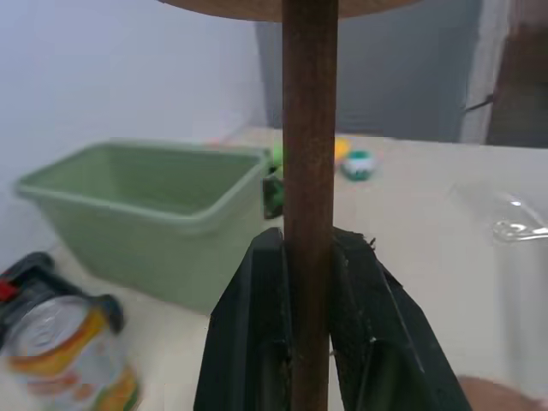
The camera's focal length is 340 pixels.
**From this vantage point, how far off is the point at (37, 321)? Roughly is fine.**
approx. 10 inches

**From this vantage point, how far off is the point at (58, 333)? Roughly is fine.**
approx. 10 inches

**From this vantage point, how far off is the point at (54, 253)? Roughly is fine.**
approx. 20 inches

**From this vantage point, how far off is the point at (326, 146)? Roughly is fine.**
approx. 3 inches

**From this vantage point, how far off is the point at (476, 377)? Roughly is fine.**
approx. 11 inches

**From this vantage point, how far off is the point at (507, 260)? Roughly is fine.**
approx. 15 inches

